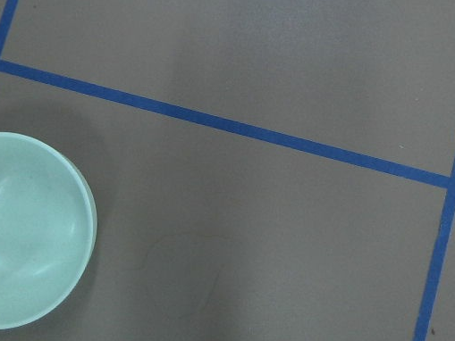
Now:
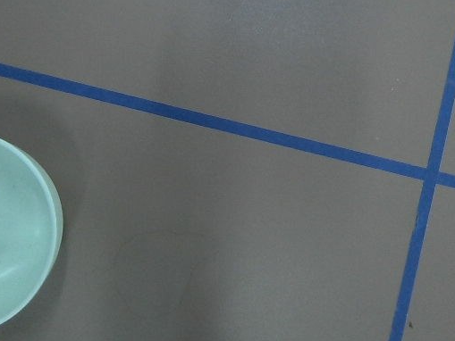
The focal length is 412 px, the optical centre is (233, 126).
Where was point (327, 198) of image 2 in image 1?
[351, 205]
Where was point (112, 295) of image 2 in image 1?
[140, 294]
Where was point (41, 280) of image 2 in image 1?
[77, 277]
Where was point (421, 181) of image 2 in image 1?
[444, 190]
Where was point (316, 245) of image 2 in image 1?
[340, 251]
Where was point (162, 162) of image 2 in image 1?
[190, 167]
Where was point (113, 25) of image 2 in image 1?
[146, 34]
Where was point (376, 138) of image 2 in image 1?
[400, 147]
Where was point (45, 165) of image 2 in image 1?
[79, 167]
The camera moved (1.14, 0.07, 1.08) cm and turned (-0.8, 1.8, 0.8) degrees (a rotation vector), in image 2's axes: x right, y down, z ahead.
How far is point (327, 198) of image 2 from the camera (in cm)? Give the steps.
In image 1: (351, 205)
Lens distortion: small
With the camera's turn undone = (351, 205) rotated by (0.8, -1.8, -0.8) degrees = (338, 197)
Disparity in x = 338 - 327 = 11 px
Pixels from centre = 338 - 233 = 105 px
Depth = (focal length × move right - pixels from centre × move ahead) / disparity = (412 × 1.14 - 105 × 1.08) / 11 = (469.68 - 113.4) / 11 = 356.28 / 11 = 32.4 cm
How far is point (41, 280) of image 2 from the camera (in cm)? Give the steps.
In image 1: (77, 277)
Lens distortion: small
With the camera's turn undone = (77, 277) rotated by (0.8, -1.8, -0.8) degrees = (65, 275)
Disparity in x = 65 - 41 = 24 px
Pixels from centre = 65 - 233 = -168 px
Depth = (focal length × move right - pixels from centre × move ahead) / disparity = (412 × 1.14 - (-168) × 1.08) / 24 = (469.68 - (-181.44)) / 24 = 651.12 / 24 = 27.1 cm
